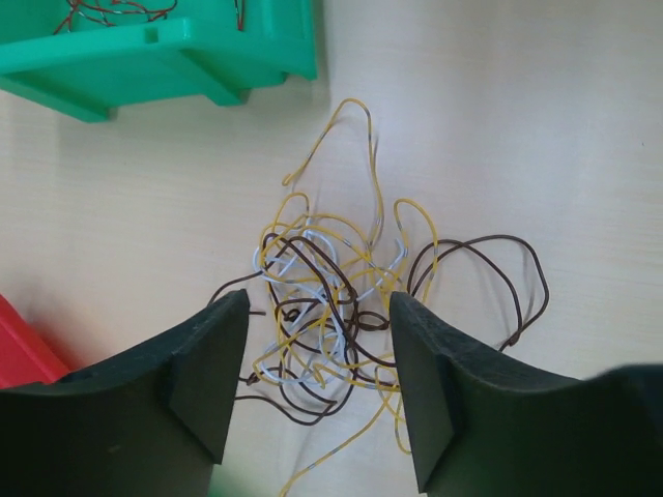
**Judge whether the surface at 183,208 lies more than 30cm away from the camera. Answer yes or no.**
No

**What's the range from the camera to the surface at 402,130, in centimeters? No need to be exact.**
22cm

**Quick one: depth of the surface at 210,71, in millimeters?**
195mm

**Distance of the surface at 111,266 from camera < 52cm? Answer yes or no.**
Yes

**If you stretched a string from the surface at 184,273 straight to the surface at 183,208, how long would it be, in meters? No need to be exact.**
0.04m

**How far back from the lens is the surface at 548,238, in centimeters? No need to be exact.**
21cm

